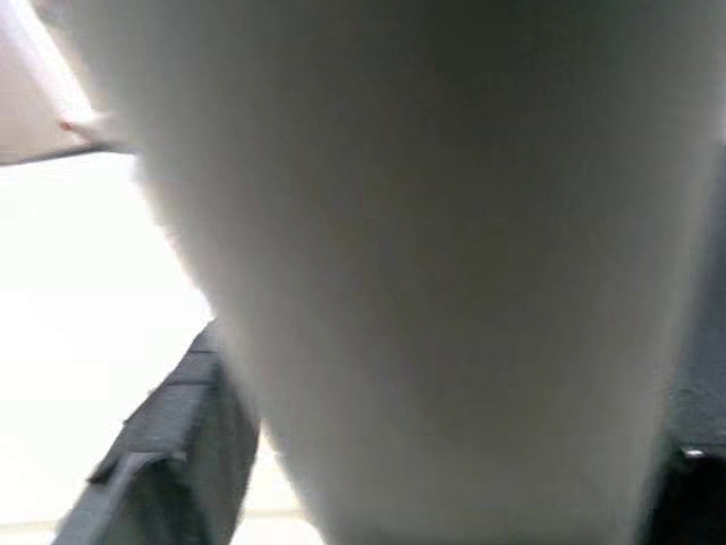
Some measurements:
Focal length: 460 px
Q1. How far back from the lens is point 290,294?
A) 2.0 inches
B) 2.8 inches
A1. A)

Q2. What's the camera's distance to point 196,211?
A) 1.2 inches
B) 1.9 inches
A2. B)

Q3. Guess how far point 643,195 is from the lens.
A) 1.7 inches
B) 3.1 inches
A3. A)

